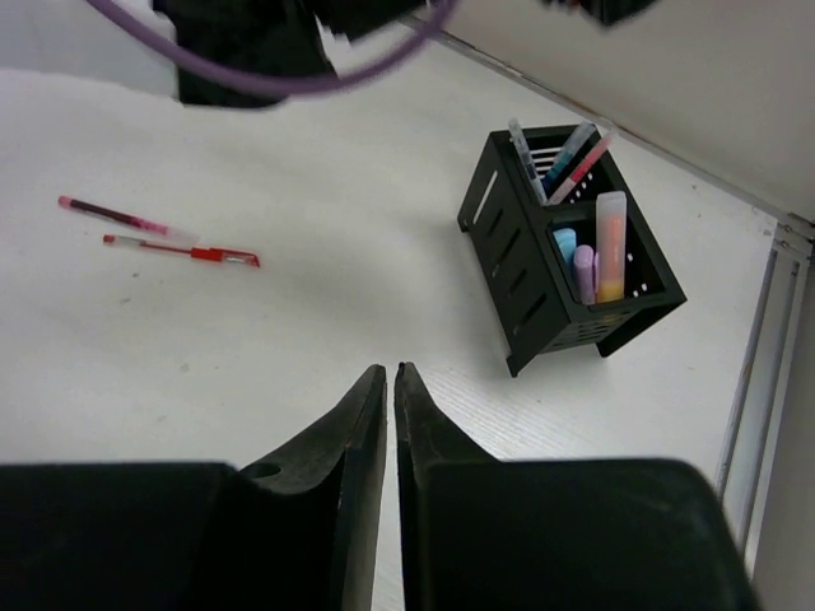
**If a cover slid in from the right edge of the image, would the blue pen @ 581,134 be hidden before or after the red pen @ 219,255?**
before

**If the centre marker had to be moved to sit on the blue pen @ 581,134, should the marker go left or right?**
right

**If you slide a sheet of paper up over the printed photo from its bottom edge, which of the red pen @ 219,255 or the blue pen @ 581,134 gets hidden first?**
the red pen

